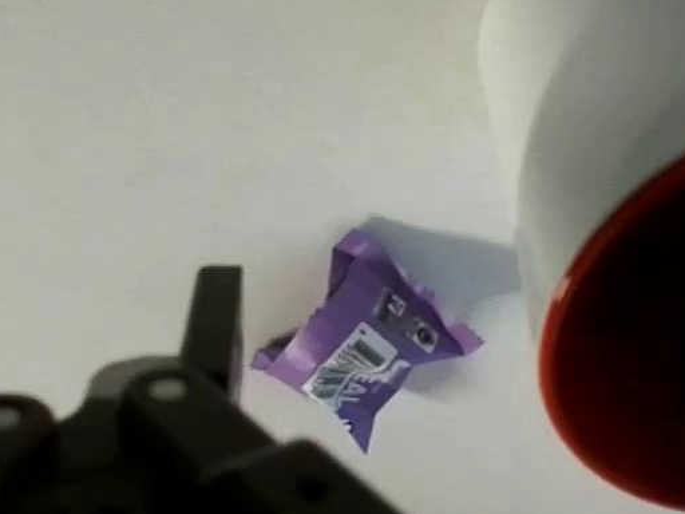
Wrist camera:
For the mug at (676, 59) and the spot at pixel (34, 510), which is farther from the camera? Tell me briefly.
=> The mug at (676, 59) is the farther one.
In the actual world, the packet at (368, 339) is how far from the spot at pixel (0, 40)? No need to be exact. Tell me briefly.
=> Looks like 125 millimetres.
From the spot at pixel (155, 119), how far is the mug at (676, 59)? No need to be exact. Tell me briefly.
=> Roughly 138 millimetres in a straight line.
Which sits closer to the camera, the packet at (368, 339) or the spot at pixel (585, 198), in this frame? Tell me briefly.
=> The nearer one is the spot at pixel (585, 198).
Given the spot at pixel (0, 40) and the spot at pixel (501, 459), return the one closer to the camera. Tell me briefly.
=> Pretty sure it's the spot at pixel (0, 40).
Given 600 millimetres, is the spot at pixel (32, 158) nearer the camera than that?
=> yes
